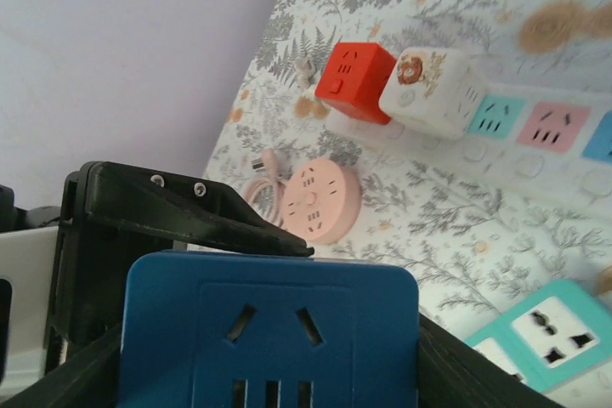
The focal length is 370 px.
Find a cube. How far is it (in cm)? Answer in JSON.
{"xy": [434, 91], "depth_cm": 27.5}
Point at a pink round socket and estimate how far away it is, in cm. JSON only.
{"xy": [322, 195], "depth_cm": 42.2}
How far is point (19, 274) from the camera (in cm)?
13.1
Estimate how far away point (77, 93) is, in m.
0.60
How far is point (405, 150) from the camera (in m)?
0.37
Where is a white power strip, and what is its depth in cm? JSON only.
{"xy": [540, 148], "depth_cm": 26.4}
